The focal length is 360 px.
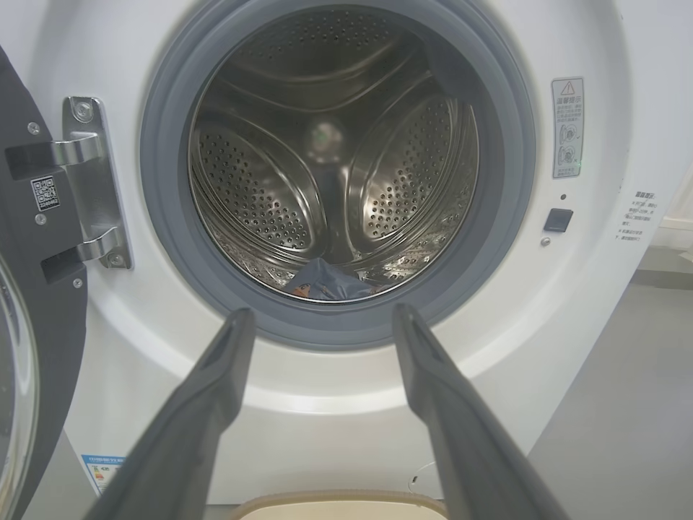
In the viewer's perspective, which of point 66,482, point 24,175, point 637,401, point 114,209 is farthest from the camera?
point 637,401

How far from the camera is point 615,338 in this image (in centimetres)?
92.9

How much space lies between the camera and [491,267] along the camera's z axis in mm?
338

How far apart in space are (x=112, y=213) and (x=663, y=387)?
107.4 cm

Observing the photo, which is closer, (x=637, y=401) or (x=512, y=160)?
(x=512, y=160)

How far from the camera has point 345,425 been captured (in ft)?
1.338

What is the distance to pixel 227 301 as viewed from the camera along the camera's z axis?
1.070 feet

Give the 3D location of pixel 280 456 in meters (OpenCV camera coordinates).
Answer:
(-0.079, 0.235, 0.426)

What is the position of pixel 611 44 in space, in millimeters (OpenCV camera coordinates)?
(184, -150, 242)

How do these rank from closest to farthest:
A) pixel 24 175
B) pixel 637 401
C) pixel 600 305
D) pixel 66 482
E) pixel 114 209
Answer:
pixel 24 175
pixel 114 209
pixel 600 305
pixel 66 482
pixel 637 401

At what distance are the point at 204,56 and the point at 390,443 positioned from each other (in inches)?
17.24

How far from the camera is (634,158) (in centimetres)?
28.0

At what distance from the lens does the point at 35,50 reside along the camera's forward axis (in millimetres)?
199

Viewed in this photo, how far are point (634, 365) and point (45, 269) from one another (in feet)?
3.611

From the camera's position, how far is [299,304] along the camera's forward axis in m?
0.396

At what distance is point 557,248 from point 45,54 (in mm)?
423

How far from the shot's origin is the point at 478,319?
1.222ft

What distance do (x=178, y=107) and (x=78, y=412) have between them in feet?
1.104

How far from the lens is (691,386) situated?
796mm

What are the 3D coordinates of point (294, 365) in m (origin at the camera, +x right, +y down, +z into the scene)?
(-0.055, 0.112, 0.378)

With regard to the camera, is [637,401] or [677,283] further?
[677,283]

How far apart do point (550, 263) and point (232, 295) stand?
300 millimetres

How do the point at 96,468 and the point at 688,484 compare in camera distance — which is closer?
the point at 96,468
